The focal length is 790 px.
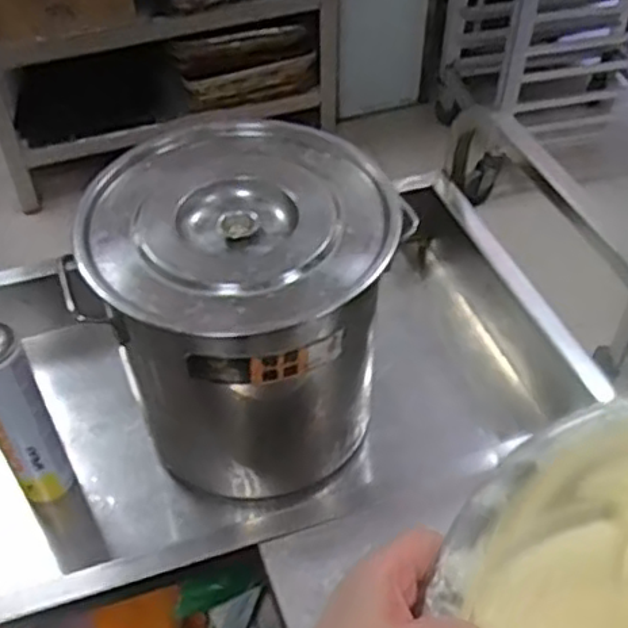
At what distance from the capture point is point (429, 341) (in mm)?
1138

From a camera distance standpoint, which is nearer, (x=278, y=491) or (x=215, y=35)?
(x=278, y=491)

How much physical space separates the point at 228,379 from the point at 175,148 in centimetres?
28.3

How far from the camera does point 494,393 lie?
3.641 feet

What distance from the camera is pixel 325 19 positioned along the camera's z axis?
2.45m

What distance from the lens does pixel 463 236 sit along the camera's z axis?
1.16 meters

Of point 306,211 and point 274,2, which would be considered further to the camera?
point 274,2

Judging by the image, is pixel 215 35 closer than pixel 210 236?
No

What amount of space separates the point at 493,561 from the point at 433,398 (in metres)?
0.57

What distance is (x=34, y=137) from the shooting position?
2.37 metres

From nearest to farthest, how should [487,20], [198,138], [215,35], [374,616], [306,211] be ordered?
1. [374,616]
2. [306,211]
3. [198,138]
4. [215,35]
5. [487,20]

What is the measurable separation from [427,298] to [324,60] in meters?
1.55

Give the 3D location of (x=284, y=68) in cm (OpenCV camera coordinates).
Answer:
(-9.1, -75.4, 250.0)

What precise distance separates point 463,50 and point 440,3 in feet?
0.56

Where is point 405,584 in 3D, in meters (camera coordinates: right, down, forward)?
(0.044, 0.129, 0.374)

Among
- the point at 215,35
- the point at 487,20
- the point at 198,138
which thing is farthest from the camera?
the point at 487,20

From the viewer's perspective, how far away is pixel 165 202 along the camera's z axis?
835 mm

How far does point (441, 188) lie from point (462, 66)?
1.64 metres

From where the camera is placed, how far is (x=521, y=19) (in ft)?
6.75

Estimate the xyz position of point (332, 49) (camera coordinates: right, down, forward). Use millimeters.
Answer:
(56, -821, 2538)

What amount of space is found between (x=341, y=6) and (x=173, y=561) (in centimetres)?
212.8

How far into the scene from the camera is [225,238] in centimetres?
81.4

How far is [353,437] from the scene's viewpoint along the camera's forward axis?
914mm
